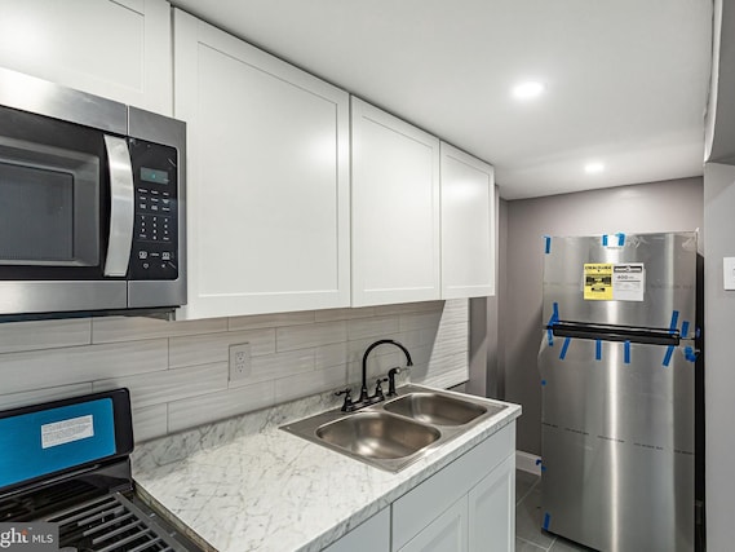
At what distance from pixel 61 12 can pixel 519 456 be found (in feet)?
12.0

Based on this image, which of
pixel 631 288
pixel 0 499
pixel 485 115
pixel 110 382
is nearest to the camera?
pixel 0 499

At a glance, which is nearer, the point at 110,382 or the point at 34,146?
the point at 34,146

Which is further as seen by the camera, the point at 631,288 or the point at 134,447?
the point at 631,288

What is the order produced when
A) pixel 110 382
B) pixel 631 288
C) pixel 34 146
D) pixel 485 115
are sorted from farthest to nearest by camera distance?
1. pixel 631 288
2. pixel 485 115
3. pixel 110 382
4. pixel 34 146

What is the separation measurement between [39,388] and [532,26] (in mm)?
1624

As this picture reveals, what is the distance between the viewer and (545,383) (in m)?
2.46

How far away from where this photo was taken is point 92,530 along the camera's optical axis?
94 centimetres

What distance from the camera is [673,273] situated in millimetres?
2050

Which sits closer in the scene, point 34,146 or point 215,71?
point 34,146

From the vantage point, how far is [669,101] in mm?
1540

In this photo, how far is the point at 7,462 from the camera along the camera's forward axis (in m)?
0.99

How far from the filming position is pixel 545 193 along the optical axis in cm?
313

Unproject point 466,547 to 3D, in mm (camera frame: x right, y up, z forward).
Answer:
(369, -1002, 1504)

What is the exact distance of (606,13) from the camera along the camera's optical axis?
105 centimetres

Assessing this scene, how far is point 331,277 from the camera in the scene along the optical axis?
1446 mm

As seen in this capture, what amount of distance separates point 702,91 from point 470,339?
188 centimetres

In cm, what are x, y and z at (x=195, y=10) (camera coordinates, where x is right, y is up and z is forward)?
(-45, 69, 109)

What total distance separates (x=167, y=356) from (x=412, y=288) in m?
0.98

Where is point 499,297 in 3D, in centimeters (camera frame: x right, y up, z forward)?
(108, -18, 333)

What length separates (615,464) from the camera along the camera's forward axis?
2.20 metres

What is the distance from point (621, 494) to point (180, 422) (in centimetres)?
228

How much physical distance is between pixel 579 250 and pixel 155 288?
221 centimetres
